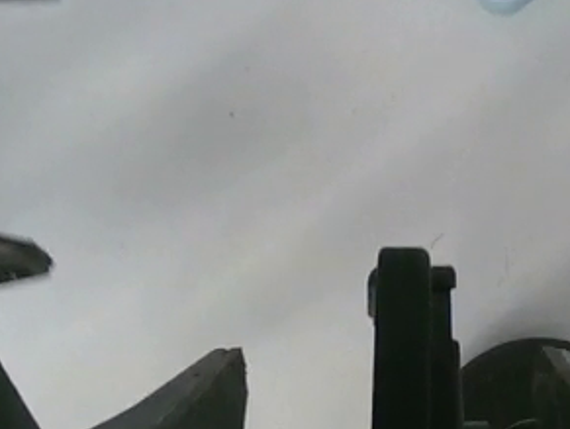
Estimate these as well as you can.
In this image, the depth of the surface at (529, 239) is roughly 38.5 cm.
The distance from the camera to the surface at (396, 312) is 16.4 cm.
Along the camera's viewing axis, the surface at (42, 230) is 47.8 cm out.
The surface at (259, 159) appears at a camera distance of 44.5 cm.
